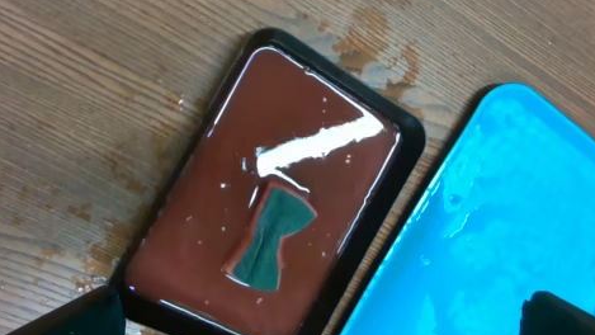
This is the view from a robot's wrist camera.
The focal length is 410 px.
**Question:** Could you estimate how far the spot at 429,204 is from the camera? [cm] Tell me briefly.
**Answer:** The spot at 429,204 appears at a camera distance of 42.5 centimetres.

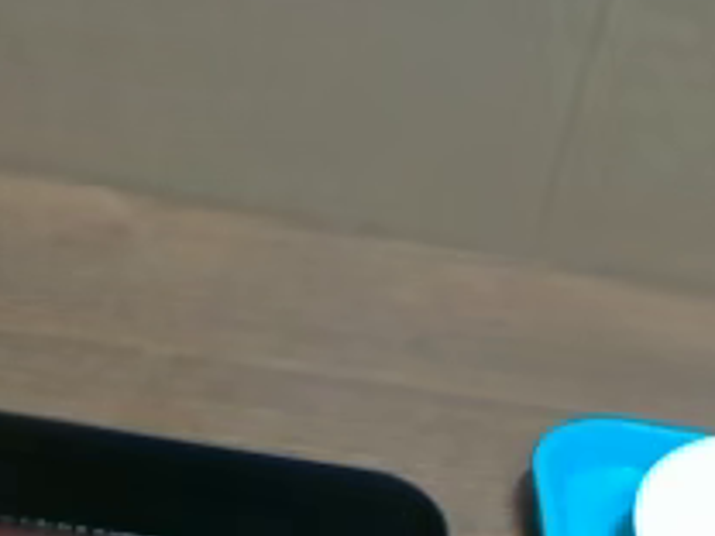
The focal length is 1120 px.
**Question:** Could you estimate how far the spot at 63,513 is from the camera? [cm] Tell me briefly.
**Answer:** The spot at 63,513 appears at a camera distance of 34.8 centimetres.

